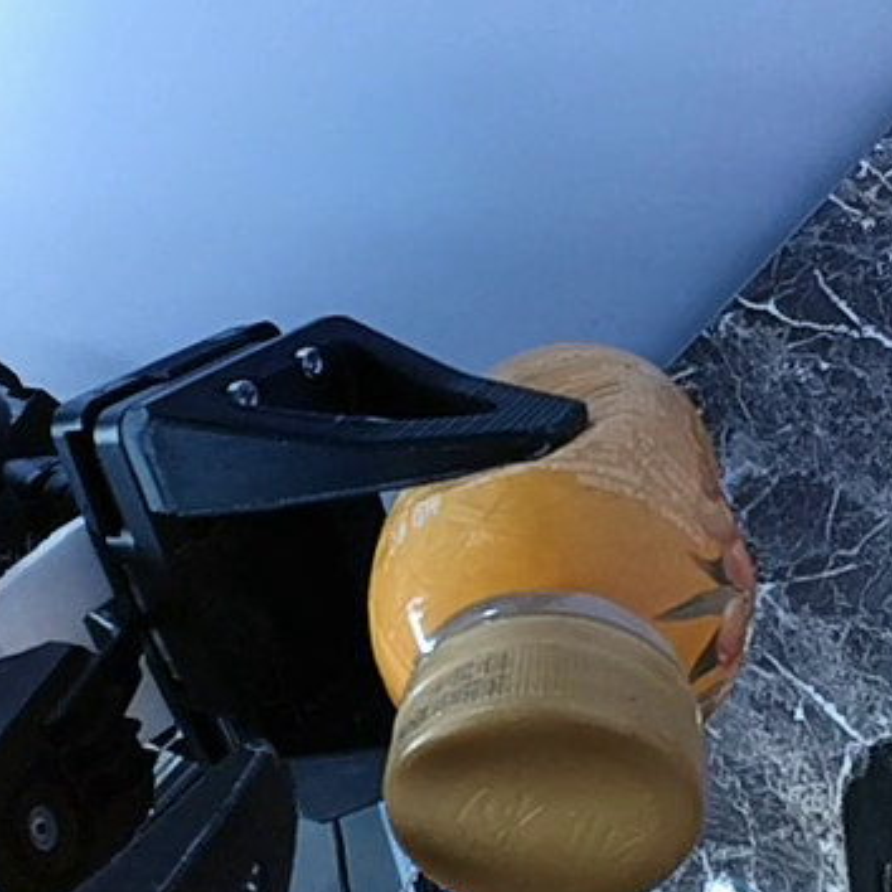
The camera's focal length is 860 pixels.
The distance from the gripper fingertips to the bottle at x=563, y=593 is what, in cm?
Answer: 2.6 cm.
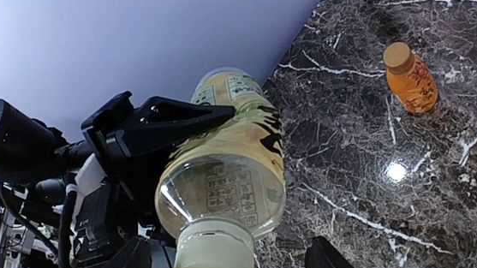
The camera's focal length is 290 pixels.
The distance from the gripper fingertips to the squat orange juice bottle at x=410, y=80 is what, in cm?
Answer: 34.3 cm.
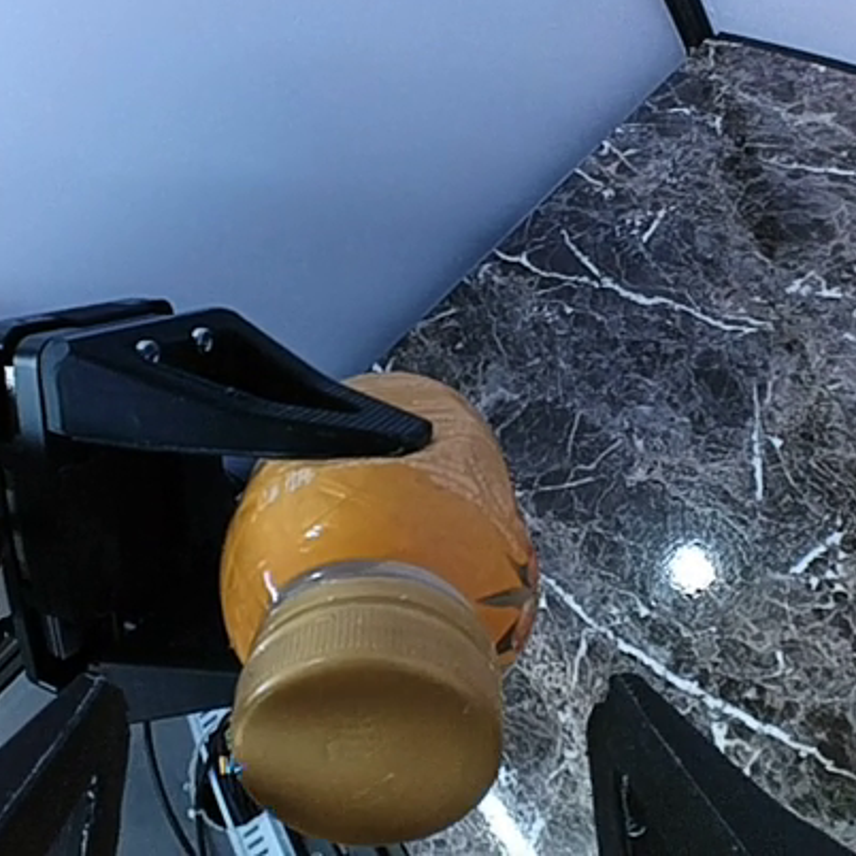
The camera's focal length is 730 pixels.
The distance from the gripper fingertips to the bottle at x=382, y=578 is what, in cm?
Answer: 2.1 cm.
